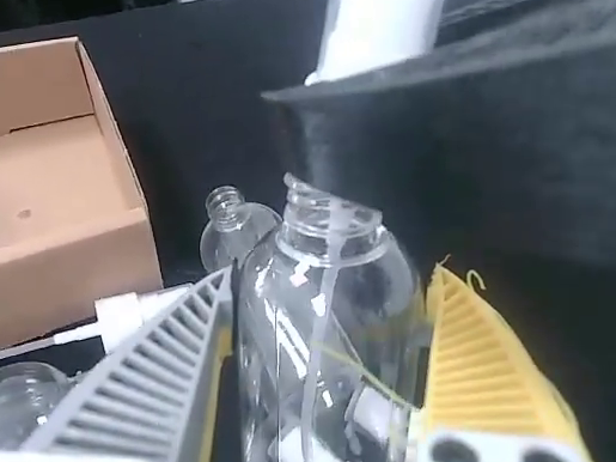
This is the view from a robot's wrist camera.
Of the surface at (218, 4) and the surface at (8, 329), the more distant from the viewpoint is the surface at (218, 4).
From the lens, the surface at (19, 162) is about 32.1 centimeters away.
The distance between the lens and the surface at (136, 89) is 39.9 centimeters.
From the viewpoint of this photo, the surface at (302, 358) is 11.4 centimeters away.
Comparing the surface at (40, 74) and the surface at (591, 408), the more distant object is the surface at (40, 74).
